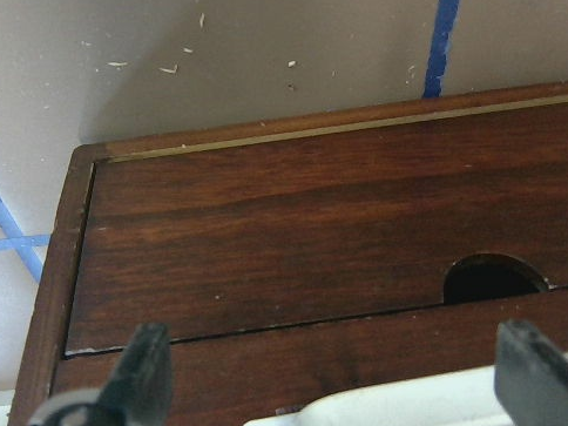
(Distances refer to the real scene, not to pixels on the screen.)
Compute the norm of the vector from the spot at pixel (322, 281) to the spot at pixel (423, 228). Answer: About 4.9 cm.
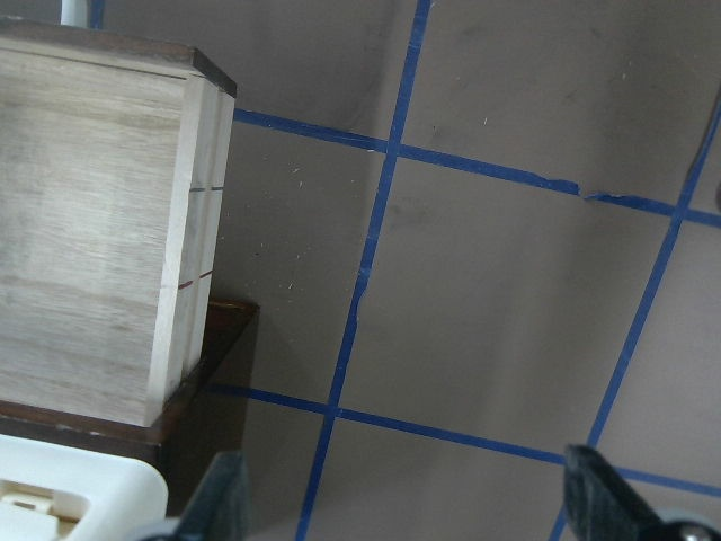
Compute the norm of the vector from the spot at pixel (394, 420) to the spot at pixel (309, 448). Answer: About 8.4 cm.
